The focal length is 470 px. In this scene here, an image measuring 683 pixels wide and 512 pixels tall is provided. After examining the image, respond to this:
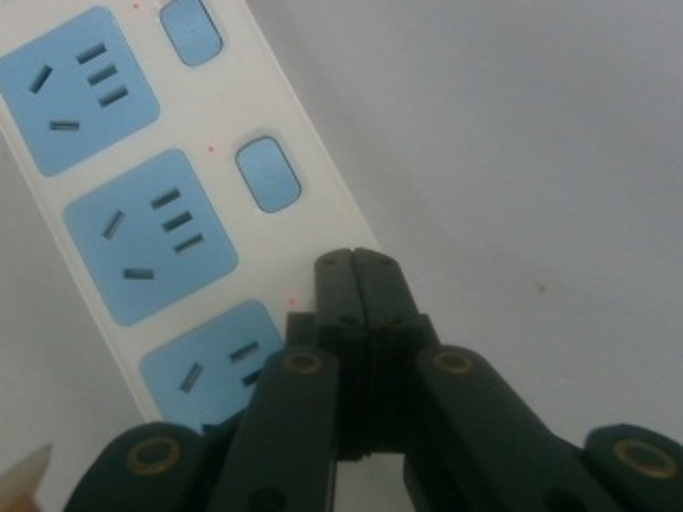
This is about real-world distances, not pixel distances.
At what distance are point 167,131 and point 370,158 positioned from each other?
6.0 cm

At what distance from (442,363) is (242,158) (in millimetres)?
69

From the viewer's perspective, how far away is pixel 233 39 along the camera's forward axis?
0.114m

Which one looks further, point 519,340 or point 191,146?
point 519,340

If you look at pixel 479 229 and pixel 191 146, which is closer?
pixel 191 146

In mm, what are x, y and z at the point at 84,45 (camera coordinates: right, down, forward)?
(-65, -53, 112)

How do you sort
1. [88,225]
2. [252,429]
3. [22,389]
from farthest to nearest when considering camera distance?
[22,389], [88,225], [252,429]

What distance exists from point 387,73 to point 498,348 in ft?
0.295

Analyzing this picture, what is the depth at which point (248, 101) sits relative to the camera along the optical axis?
0.113 metres

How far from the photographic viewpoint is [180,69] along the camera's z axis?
11.3 centimetres

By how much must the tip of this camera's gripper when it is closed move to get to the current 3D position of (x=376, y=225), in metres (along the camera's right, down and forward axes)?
(0.009, -0.016, 0.029)

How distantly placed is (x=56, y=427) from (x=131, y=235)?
2.86 inches

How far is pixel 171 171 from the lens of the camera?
0.111 m

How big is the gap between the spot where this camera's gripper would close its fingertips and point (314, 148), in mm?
34

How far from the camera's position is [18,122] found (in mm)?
110

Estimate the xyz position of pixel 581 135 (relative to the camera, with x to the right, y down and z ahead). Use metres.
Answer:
(0.072, -0.037, 0.145)

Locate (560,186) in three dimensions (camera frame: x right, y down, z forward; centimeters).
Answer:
(6.6, -2.1, 14.4)

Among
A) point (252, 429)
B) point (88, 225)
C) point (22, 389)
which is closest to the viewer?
point (252, 429)

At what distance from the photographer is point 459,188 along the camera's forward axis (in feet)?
0.469

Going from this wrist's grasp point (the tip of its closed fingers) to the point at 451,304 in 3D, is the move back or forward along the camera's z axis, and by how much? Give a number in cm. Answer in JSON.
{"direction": "forward", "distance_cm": 2.8}

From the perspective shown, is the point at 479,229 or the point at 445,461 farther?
the point at 479,229

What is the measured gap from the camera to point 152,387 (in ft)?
0.354

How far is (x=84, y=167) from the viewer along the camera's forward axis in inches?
4.34

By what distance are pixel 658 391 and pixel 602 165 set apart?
69 millimetres

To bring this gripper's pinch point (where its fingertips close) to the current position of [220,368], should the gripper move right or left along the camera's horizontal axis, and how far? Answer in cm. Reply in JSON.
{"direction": "left", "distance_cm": 3.0}

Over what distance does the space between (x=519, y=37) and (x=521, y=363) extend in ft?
0.326

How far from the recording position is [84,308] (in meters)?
0.138
